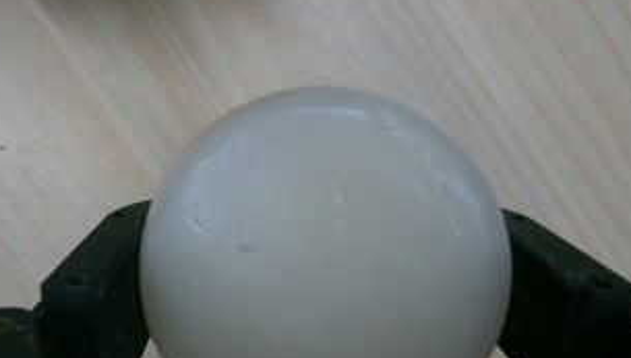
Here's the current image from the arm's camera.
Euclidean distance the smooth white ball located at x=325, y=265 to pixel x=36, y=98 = 12.8 centimetres
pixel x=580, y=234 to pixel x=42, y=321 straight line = 18.6 centimetres
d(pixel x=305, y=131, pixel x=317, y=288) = 2.5 centimetres
